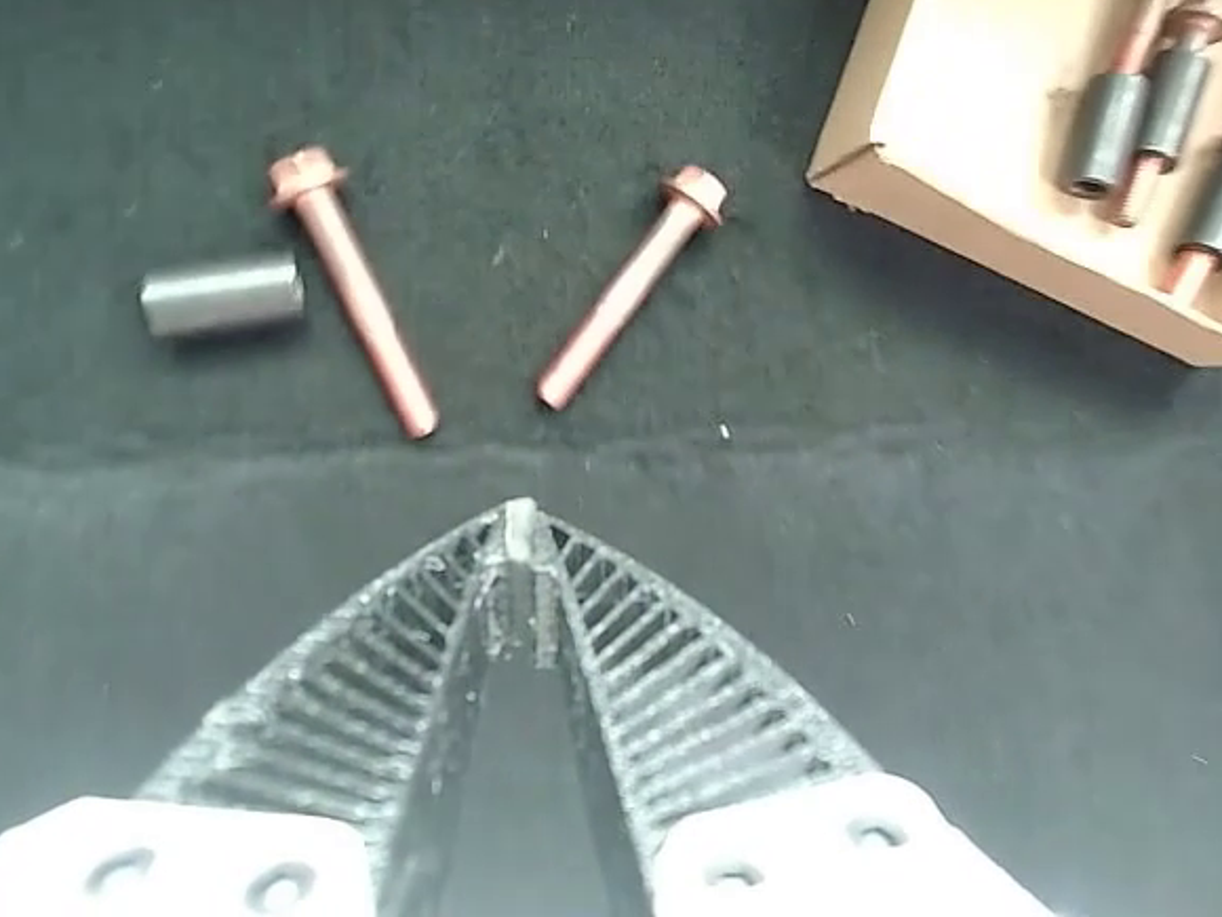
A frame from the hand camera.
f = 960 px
Query: What is the camera-frame offset (left/right, up/down, forward/back) of the short grey metal sleeve at pixel [224, 298] relative to the long copper-coloured flanged bolt at pixel [355, 289]? Give it in centimetres.
Result: 2.8 centimeters left, 0.2 centimeters down, 0.4 centimeters back.
Query: Is the short grey metal sleeve at pixel [224, 298] narrow enough to grasp if the fingers open to 3 centimeters?
Result: Yes.
